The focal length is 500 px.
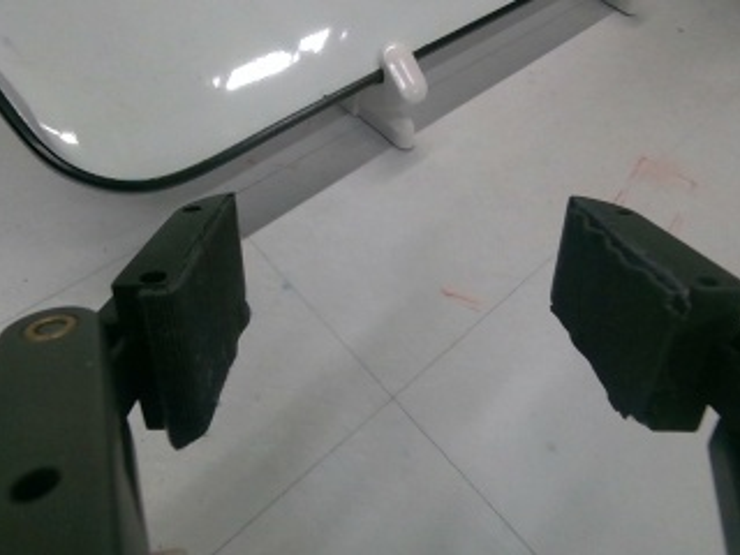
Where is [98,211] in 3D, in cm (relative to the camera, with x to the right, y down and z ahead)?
(-9.5, -2.3, 17.4)

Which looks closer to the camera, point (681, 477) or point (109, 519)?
point (109, 519)

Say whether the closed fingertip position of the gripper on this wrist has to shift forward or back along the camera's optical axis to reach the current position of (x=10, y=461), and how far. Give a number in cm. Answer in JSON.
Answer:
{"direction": "back", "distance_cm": 5.3}

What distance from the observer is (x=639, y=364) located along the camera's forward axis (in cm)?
8.2

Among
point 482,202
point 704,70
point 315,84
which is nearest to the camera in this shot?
point 315,84

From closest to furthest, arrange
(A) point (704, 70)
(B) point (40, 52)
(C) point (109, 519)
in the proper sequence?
(C) point (109, 519), (B) point (40, 52), (A) point (704, 70)

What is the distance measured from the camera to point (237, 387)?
146 millimetres

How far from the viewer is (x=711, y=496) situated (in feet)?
0.465

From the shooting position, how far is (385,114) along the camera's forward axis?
0.192 m

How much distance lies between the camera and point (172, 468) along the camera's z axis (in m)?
0.133

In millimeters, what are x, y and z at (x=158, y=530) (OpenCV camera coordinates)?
(-53, 64, 125)

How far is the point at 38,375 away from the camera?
0.066 m

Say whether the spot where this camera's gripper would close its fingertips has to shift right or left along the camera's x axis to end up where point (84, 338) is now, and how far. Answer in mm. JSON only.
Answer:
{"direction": "left", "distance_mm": 47}

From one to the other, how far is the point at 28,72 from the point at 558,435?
17.4 cm

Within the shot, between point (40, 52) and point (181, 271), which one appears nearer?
point (181, 271)

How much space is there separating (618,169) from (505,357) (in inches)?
4.15

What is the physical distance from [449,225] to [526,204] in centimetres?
3.3

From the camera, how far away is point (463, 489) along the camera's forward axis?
0.137 metres

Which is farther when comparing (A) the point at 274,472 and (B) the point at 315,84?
(B) the point at 315,84

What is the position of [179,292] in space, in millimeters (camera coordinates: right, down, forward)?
(-29, 2, 77)

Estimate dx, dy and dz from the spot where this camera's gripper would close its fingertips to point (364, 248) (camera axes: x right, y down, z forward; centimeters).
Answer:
(-0.7, -0.6, 6.8)

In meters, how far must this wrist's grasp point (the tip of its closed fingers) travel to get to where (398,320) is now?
0.058

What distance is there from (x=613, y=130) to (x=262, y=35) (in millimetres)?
157

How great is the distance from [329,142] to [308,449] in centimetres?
12.0

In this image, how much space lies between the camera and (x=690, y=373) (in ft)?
0.256

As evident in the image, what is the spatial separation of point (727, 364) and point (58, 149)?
153mm

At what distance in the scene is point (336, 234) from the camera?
0.584 ft
